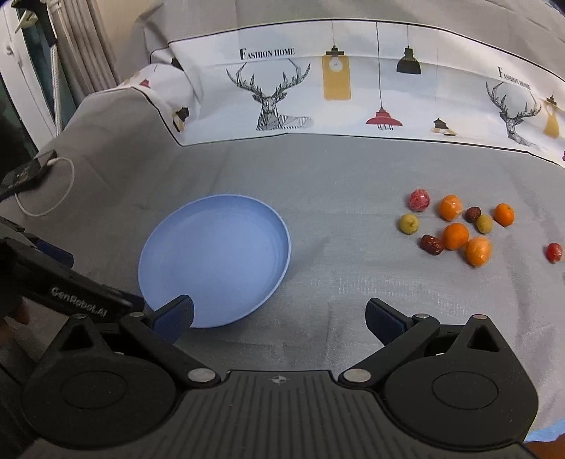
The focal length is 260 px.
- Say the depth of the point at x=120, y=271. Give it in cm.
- 33.2 centimeters
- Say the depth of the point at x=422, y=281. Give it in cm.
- 27.8 centimeters
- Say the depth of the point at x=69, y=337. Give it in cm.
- 6.3 centimeters
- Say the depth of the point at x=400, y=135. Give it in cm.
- 46.6 centimeters
